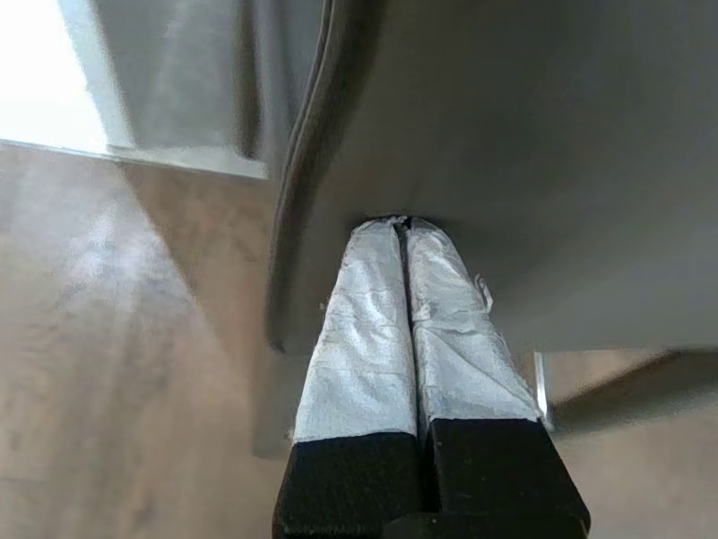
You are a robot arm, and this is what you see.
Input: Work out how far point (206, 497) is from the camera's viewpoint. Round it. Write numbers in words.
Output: Seventy centimetres.
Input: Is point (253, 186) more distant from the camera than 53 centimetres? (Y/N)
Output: Y.
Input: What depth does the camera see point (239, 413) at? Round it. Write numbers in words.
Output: Seventy-four centimetres.
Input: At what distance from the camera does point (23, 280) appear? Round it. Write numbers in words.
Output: Seventy-four centimetres.
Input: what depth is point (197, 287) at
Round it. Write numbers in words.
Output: Seventy-nine centimetres.
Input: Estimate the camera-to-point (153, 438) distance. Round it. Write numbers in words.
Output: Seventy-one centimetres.
